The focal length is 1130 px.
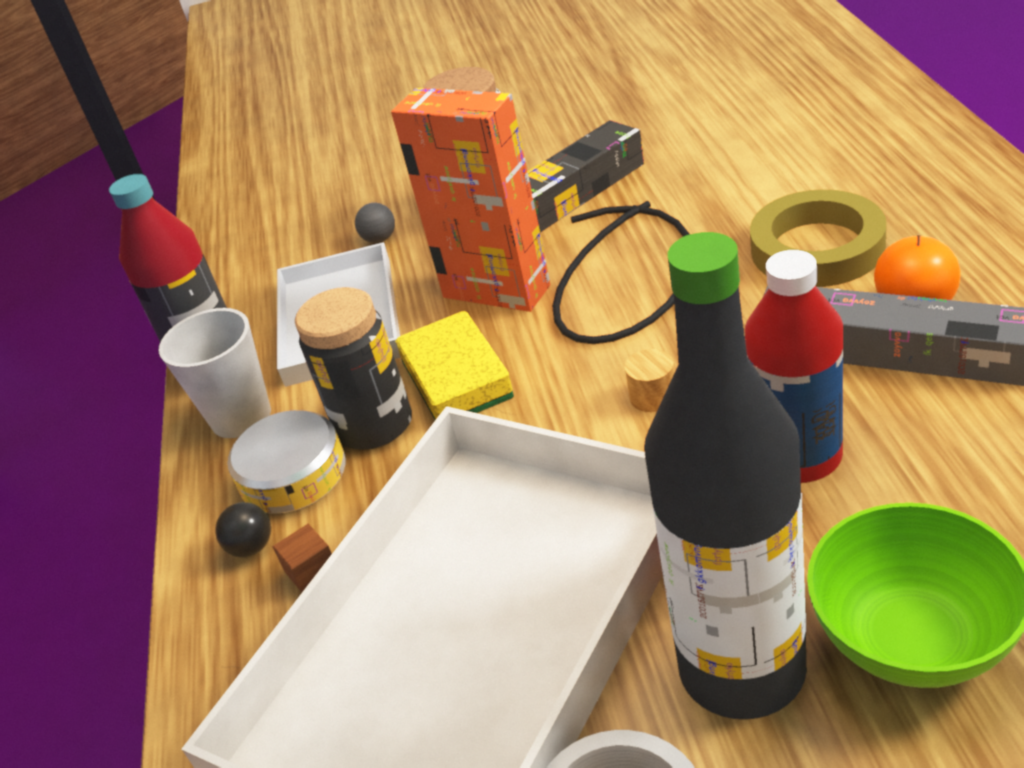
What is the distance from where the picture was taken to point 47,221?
3.00m

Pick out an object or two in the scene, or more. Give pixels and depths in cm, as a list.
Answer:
- cylinder (648, 378): 84.1 cm
- ball (374, 222): 109.1 cm

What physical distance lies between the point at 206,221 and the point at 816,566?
805 mm

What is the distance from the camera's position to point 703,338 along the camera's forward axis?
0.50 m

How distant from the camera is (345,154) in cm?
127.7

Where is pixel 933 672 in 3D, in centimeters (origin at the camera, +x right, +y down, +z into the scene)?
(22.2, 15.2, 59.5)

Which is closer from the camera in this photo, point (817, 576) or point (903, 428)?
point (817, 576)

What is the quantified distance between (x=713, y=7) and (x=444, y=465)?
0.81m

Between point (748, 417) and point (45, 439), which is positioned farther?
point (45, 439)

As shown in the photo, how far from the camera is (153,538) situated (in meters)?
2.00

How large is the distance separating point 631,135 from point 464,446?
41.2cm

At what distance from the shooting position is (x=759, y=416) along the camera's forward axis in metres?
0.53

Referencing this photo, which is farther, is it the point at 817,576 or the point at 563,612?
the point at 563,612

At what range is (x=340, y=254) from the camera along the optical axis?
107.8cm

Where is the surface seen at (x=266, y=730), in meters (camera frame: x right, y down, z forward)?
(-0.153, 0.216, 0.702)

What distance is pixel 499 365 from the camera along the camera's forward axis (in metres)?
0.89

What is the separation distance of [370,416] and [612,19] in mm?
775

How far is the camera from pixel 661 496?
55.7 cm
